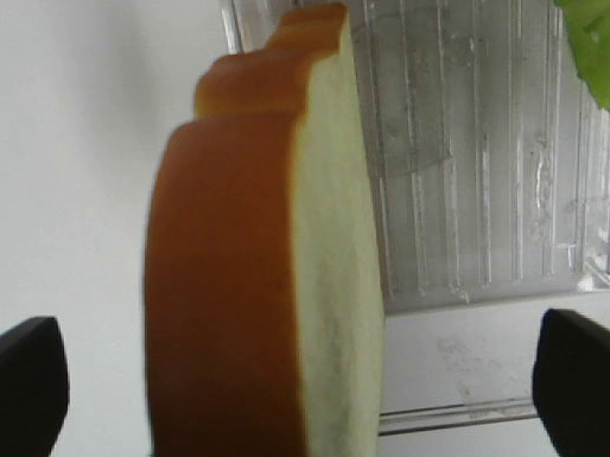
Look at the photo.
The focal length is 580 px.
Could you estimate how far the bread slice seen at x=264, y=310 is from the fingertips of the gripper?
5.6 centimetres.

